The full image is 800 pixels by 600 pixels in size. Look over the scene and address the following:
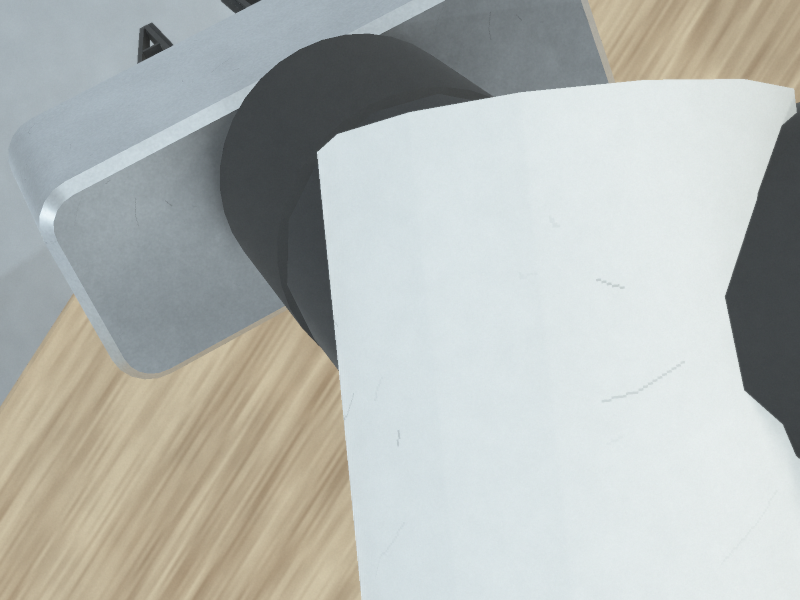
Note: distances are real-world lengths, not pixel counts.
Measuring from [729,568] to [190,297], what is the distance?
0.175 metres

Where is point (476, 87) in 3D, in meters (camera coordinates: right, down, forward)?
(0.016, -0.044, 0.330)

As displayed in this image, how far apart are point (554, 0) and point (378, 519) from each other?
0.553ft

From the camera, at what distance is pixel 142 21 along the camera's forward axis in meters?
1.450

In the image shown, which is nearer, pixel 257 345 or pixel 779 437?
pixel 779 437

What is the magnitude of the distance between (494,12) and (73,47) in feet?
3.730

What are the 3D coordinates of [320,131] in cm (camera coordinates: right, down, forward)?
(-1.6, -3.4, 31.7)

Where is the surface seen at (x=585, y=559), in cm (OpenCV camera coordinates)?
(2.6, 3.7, 22.7)

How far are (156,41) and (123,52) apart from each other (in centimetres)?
98.6

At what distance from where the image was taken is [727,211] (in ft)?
0.772

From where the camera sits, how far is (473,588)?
0.234 metres

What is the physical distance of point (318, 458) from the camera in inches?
24.24

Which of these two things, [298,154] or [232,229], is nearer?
[298,154]

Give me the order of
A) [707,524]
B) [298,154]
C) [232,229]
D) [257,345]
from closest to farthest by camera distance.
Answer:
[707,524] < [298,154] < [232,229] < [257,345]

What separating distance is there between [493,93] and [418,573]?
6.50 inches

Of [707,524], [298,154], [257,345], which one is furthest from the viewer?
[257,345]

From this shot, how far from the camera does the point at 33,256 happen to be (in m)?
1.440

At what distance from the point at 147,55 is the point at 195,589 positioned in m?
0.226

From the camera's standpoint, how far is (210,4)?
57.12 inches

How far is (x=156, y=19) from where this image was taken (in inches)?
57.10

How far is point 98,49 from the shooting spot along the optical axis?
1449 millimetres

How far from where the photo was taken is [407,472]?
24.3cm
